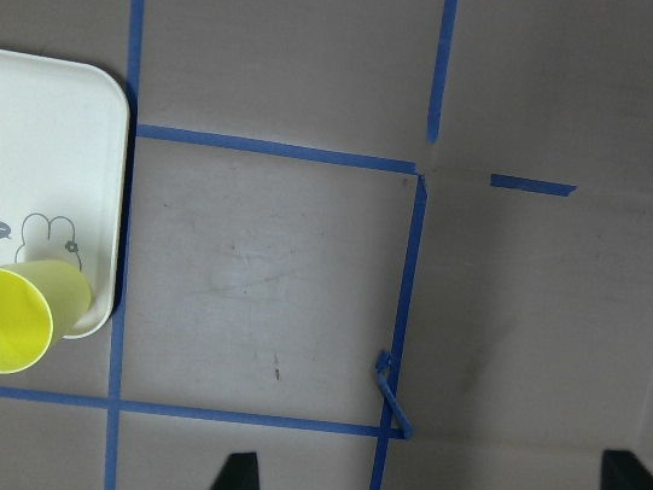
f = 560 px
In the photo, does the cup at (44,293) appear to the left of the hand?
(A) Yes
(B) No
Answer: (A) Yes
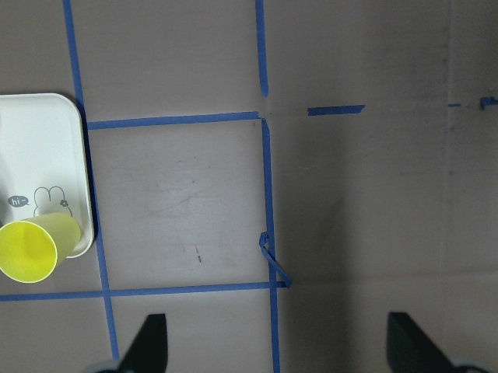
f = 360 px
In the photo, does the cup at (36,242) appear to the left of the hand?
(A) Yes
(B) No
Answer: (A) Yes
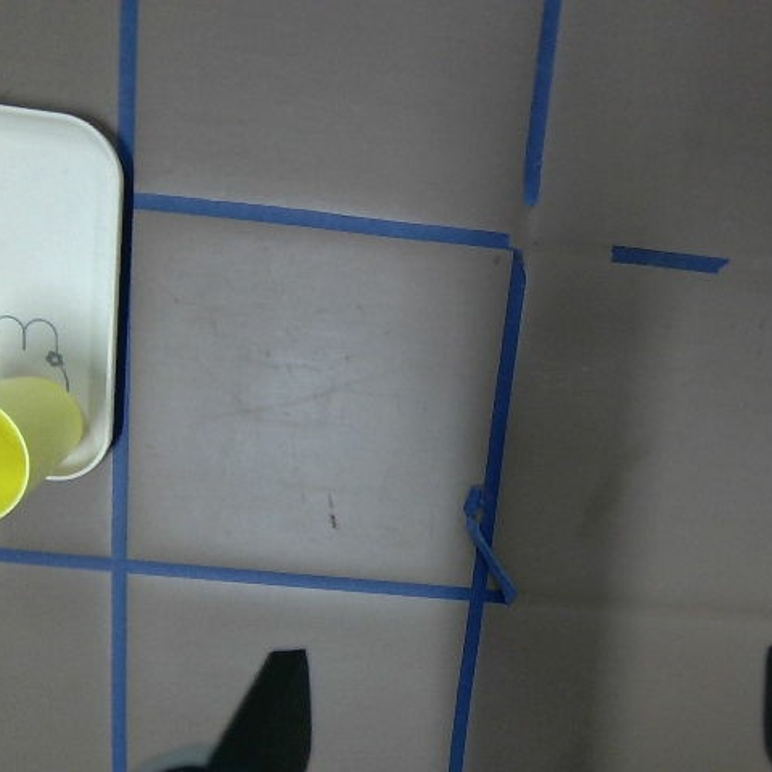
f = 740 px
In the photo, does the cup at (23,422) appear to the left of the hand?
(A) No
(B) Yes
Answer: (B) Yes
